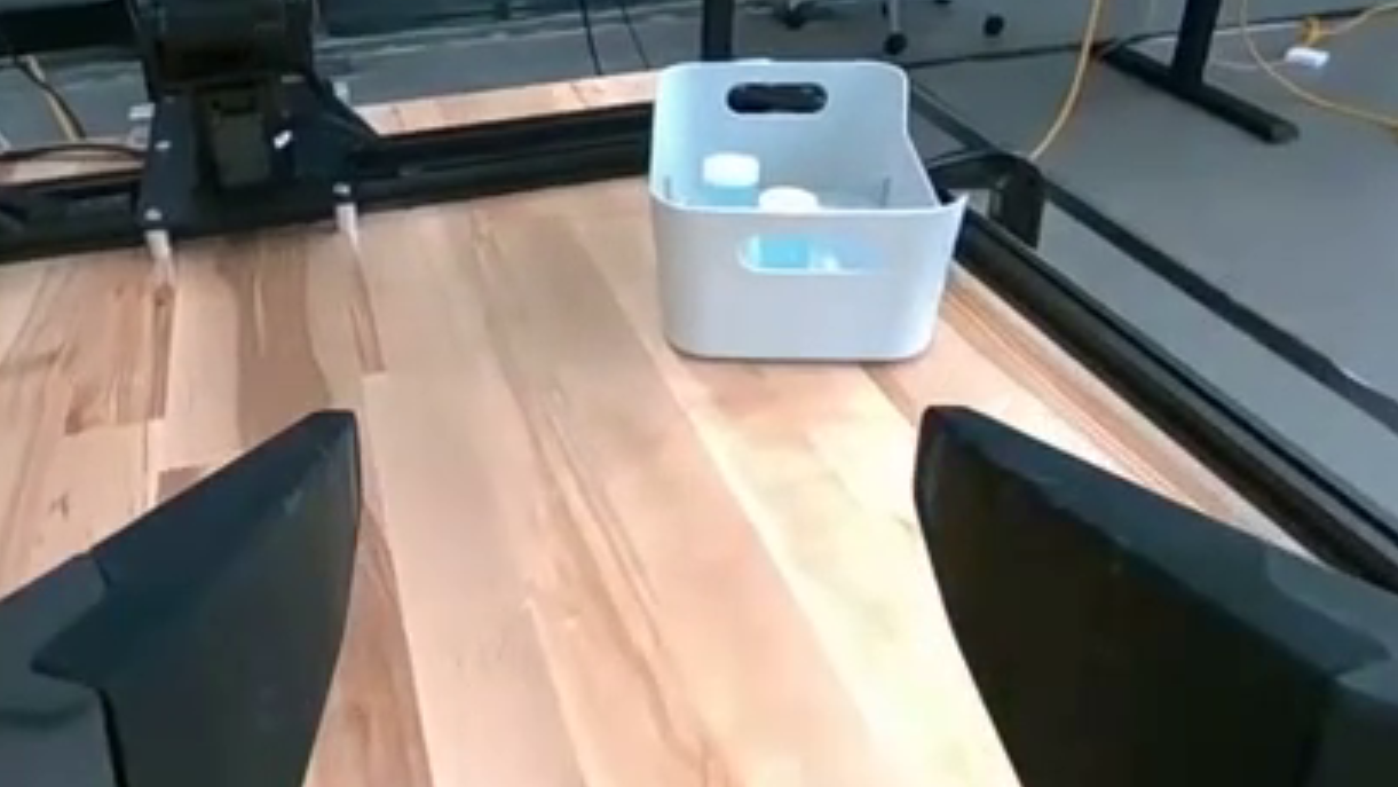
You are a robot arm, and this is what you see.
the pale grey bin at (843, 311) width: 5.1 inches
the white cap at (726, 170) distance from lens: 22.0 inches
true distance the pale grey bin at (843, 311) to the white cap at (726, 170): 4.0 inches
